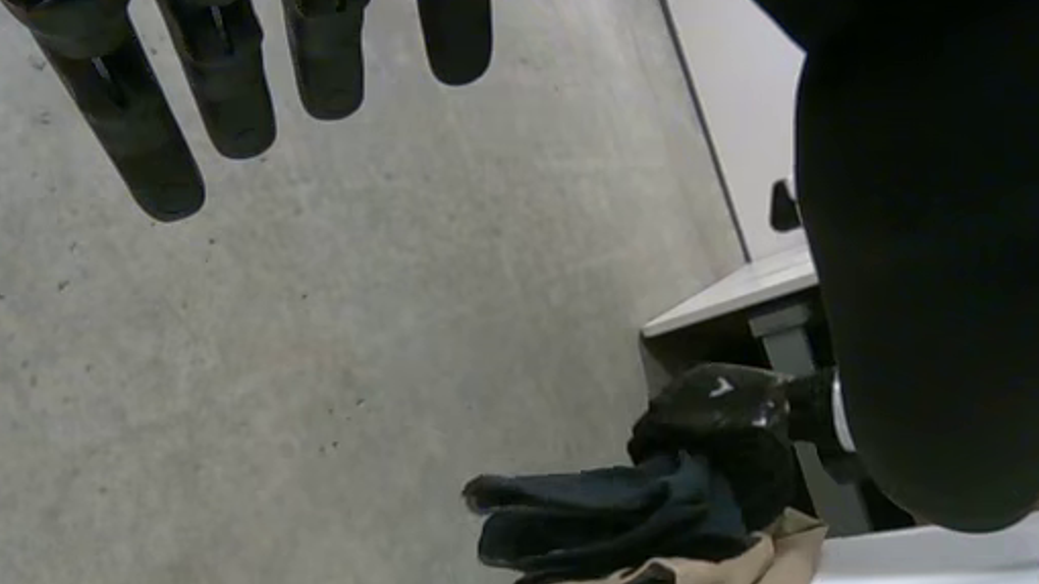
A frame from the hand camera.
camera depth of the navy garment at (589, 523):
58.7 cm.
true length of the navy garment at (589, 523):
19.5 cm.
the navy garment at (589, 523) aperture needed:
7.4 cm.
